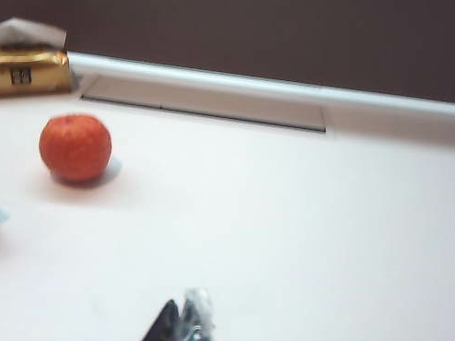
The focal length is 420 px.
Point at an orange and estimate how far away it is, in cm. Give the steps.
Pixel: (75, 143)
Edges: (39, 148), (110, 148)
Apparent span = 110 − 39 = 71 px
Actual span ≈ 7.0 cm
Depth = focal length × actual span / apparent span = 420 × 7.0 / 71 = 41.4 cm
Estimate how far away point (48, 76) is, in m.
0.613
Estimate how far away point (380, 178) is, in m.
0.526
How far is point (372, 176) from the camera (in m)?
0.526
